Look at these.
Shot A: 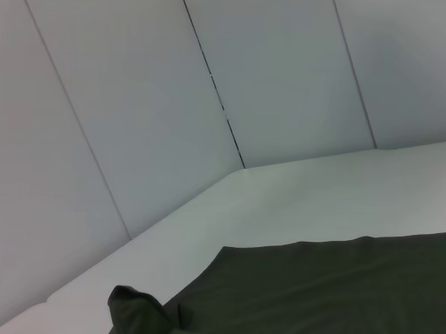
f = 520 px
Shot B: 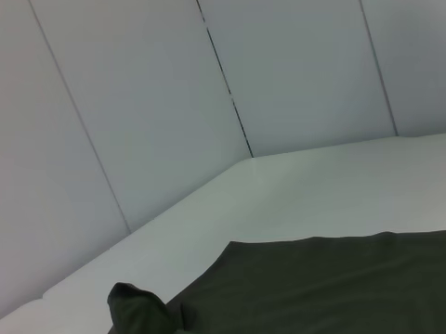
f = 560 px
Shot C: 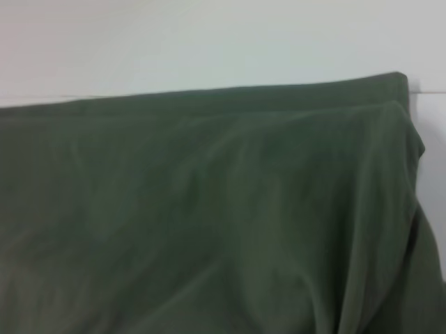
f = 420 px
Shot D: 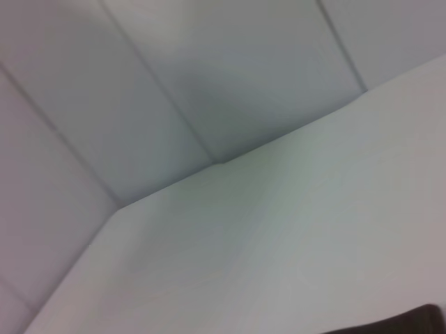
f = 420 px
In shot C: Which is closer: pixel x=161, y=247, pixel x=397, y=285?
The nearer one is pixel x=397, y=285.
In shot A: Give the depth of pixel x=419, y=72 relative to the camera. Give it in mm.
Maybe 946mm.
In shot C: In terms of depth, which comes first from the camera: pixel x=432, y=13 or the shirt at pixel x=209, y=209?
The closer one is the shirt at pixel x=209, y=209.
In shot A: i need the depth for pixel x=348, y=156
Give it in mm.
Looks like 1100mm.
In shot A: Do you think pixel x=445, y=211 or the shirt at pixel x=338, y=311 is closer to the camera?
Looks like the shirt at pixel x=338, y=311.
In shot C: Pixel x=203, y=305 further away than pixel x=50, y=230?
no
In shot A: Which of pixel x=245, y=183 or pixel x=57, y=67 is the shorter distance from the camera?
Going with pixel x=57, y=67.
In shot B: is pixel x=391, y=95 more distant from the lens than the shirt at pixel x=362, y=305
yes
